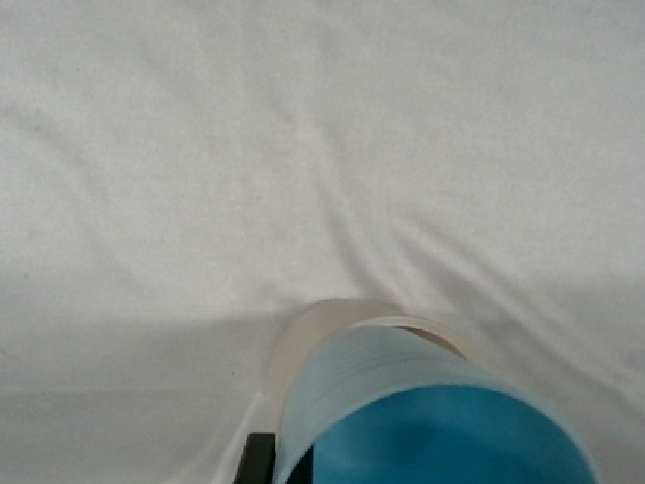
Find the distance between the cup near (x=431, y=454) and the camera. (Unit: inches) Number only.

8

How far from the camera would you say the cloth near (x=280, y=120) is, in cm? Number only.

31

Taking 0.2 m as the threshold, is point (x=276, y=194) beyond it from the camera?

Yes

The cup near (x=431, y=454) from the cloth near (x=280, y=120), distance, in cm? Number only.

18

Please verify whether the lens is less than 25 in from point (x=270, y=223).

Yes

